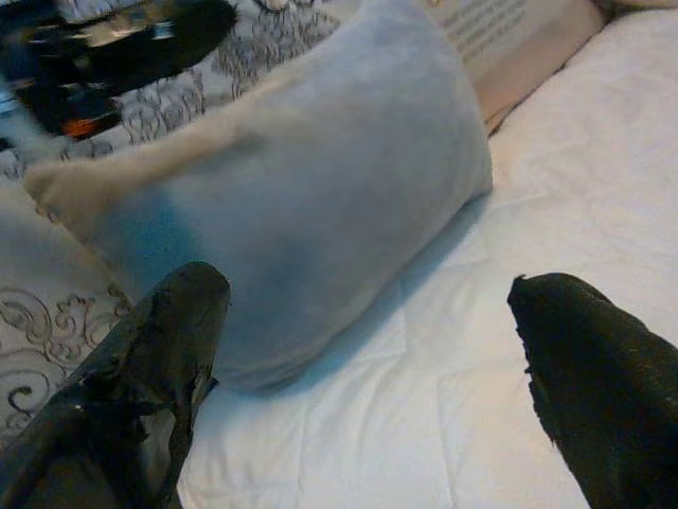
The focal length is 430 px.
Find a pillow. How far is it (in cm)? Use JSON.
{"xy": [318, 180], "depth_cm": 33.6}
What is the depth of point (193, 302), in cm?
8.4
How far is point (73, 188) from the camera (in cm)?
29.8
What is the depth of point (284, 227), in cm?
32.2
